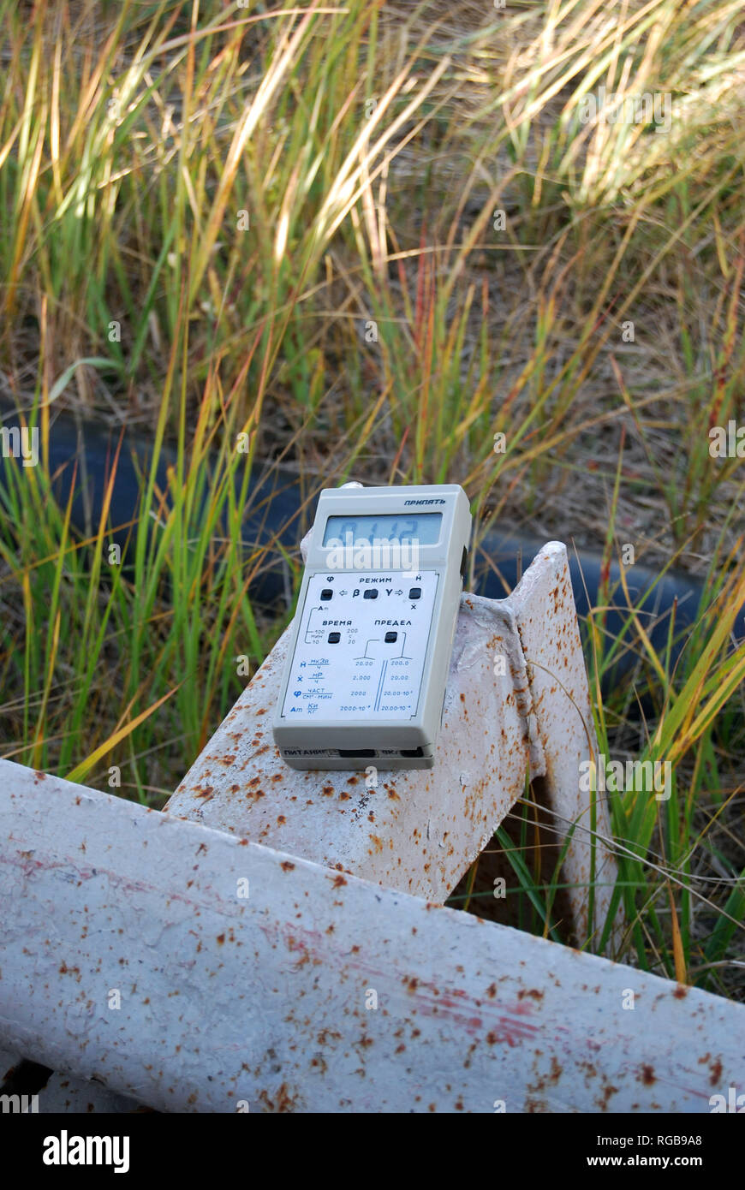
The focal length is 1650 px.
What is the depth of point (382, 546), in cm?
81.2
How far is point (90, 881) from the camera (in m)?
0.669
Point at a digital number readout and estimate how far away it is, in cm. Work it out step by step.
Pixel: (384, 528)
Edges: (325, 531), (440, 526)
Size in the image = √((440 - 325)² + (531 - 526)²) = 115 px
Actual size ≈ 5.7 cm
Depth = focal length · actual size / size in the image = 1650 · 5.7 / 115 = 81.8 cm
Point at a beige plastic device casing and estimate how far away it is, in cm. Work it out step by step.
Pixel: (430, 665)
Edges: (337, 768), (418, 487)
Size in the image = √((418 - 337)² + (768 - 487)²) = 292 px
Actual size ≈ 13.8 cm
Depth = focal length · actual size / size in the image = 1650 · 13.8 / 292 = 78.0 cm
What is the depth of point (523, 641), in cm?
84.7
